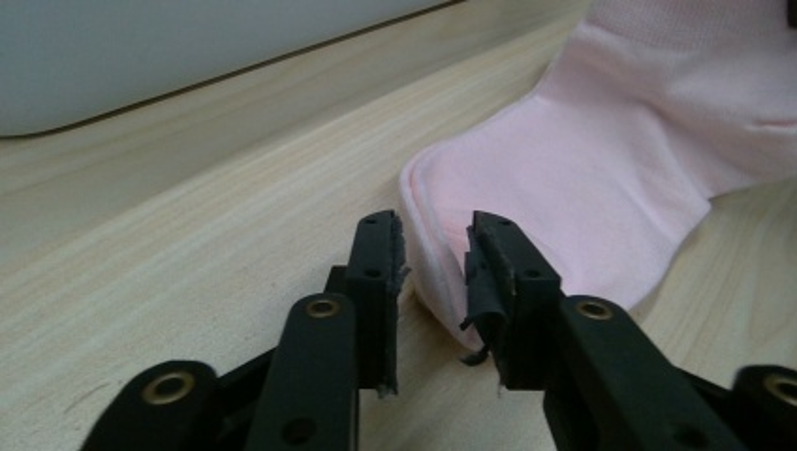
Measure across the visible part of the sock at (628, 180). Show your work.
Actual size ≈ 8.7 cm
Endpoints: (543, 77), (680, 243)
Size in pixels = √((680 − 543)² + (243 − 77)²) = 215 px
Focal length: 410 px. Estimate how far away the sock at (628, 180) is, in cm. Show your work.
Distance = focal length × actual size ÷ size in pixels = 410 × 8.7 ÷ 215 = 16.6 cm
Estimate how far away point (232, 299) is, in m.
0.114
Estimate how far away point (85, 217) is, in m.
0.122
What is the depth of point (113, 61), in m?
0.131
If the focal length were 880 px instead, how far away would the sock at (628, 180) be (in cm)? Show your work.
Distance = focal length × actual size ÷ size in pixels = 880 × 8.7 ÷ 215 = 35.6 cm
